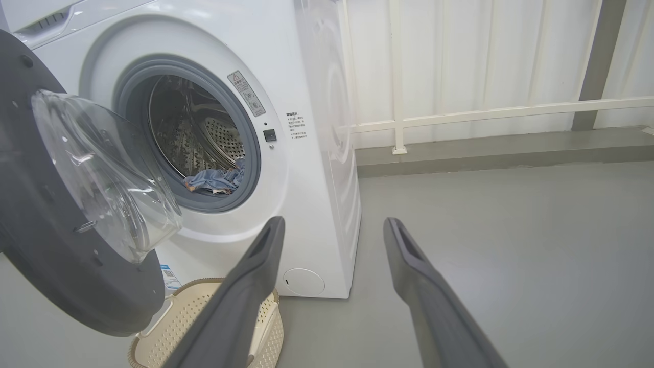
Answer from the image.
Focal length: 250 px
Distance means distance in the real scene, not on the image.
<question>Distance from pixel (457, 23) to pixel (366, 352)? A rough figure will do. Say it as you would aloud.</question>
<answer>fifty-one inches</answer>
<question>Say the depth of pixel (271, 137). A rough figure will do. Say it as you would aloud.</question>
<answer>nineteen inches</answer>
<question>Pixel (320, 24) vs pixel (457, 23): is the first one nearer the camera? (Y/N)</question>
<answer>Y</answer>
